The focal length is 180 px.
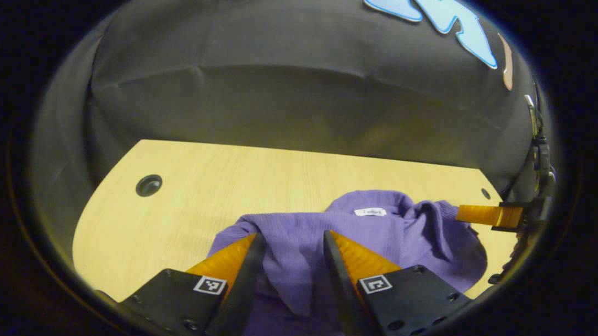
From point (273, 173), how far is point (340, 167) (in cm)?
14.0

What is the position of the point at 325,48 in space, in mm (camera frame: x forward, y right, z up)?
(236, 48, 232)

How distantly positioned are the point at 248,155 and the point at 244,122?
0.265ft

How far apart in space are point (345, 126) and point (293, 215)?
24.7 centimetres

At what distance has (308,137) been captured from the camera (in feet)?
1.21

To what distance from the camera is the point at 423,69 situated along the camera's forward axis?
234 millimetres

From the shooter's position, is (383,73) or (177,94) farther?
(177,94)

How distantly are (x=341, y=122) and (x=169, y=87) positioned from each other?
0.41 meters

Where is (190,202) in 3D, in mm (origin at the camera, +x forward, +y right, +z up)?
(244, -175, -66)

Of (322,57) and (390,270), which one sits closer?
(390,270)

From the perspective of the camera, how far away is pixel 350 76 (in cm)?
27.0

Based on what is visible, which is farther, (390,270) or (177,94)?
(177,94)

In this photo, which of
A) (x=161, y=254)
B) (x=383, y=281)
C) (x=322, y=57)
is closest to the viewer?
(x=383, y=281)

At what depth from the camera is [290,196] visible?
0.927 feet

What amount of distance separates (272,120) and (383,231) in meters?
0.30

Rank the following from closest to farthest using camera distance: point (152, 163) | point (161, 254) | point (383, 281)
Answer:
point (383, 281)
point (161, 254)
point (152, 163)

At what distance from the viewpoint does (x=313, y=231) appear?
17.4cm

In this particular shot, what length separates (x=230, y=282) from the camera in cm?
7.3

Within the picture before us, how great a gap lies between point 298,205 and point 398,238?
158mm

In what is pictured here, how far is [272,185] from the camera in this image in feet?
0.98

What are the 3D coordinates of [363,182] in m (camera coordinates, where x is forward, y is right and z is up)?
(0.329, 0.127, -0.033)

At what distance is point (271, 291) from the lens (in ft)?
0.42

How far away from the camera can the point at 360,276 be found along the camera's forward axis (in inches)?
3.13
